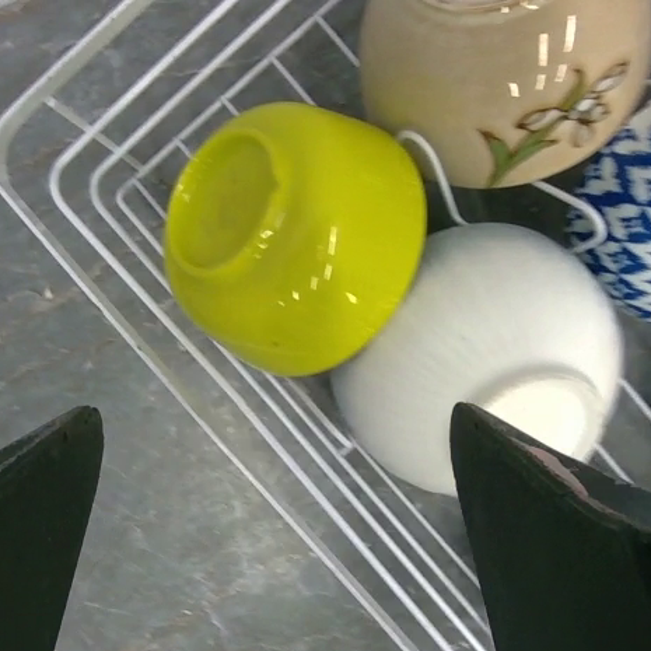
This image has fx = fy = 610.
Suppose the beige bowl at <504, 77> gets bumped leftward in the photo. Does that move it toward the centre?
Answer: Yes.
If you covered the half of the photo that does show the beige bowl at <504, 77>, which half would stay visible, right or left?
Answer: Left.
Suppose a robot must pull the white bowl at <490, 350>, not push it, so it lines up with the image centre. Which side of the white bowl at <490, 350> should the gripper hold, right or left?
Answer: Left.
